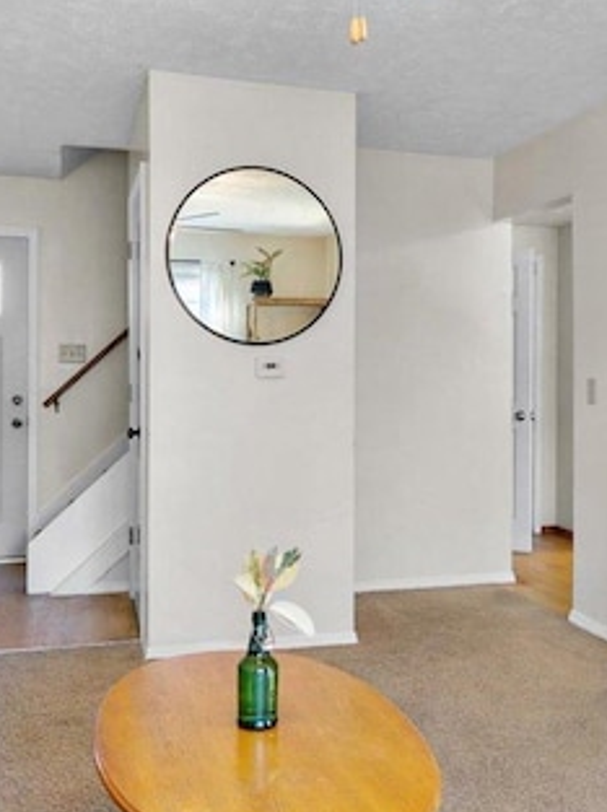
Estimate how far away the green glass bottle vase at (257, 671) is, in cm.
185.3
